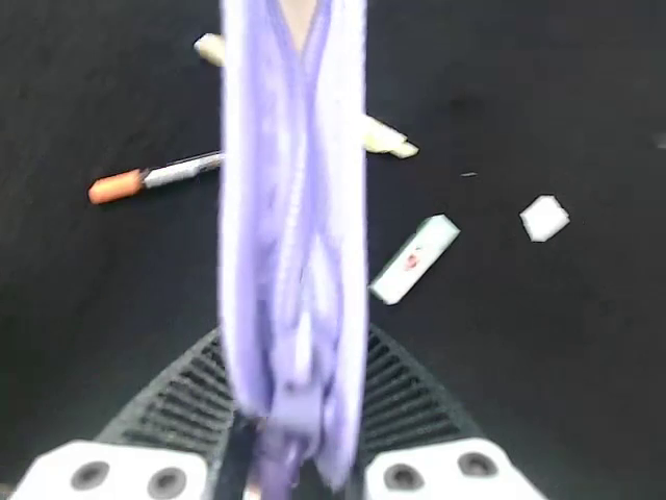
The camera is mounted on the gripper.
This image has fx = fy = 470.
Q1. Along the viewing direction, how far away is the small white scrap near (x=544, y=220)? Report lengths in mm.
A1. 315 millimeters

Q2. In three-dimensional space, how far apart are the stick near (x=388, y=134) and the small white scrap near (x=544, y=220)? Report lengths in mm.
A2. 120 millimeters

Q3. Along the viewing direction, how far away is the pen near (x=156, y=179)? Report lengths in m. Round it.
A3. 0.28 meters

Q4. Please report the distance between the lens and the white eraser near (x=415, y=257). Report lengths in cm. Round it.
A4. 29 centimeters

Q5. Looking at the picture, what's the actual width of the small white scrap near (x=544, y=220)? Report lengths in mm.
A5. 30 millimeters

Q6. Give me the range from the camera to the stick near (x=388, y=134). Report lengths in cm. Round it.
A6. 30 centimeters

